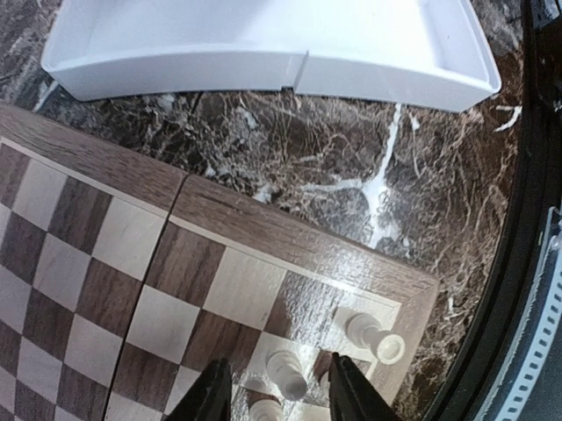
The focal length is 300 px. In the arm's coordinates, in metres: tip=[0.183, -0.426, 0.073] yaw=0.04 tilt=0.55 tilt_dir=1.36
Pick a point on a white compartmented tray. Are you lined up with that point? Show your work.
White compartmented tray: pixel (408, 52)
Going straight down, the gripper lands at: (267, 339)
Gap right in the picture ~ 0.106 m
Gap up in the picture ~ 0.177 m
Picture right, in the arm's axes = (cos(yaw), sin(yaw)) = (cos(0.04), sin(0.04)) = (0.999, 0.040)
Picture up, in the arm's axes = (-sin(yaw), cos(yaw)) = (-0.040, 0.999)
Move = gap right * picture right + gap up * picture up = 0.106 * (0.999, 0.040) + 0.177 * (-0.040, 0.999) = (0.099, 0.181) m
New position = tip + move = (0.183, -0.426) + (0.099, 0.181) = (0.282, -0.245) m
Distance to move = sqrt(0.099**2 + 0.181**2) = 0.206 m
Lined up (within 0.02 m)? 0.206 >= 0.02, so no
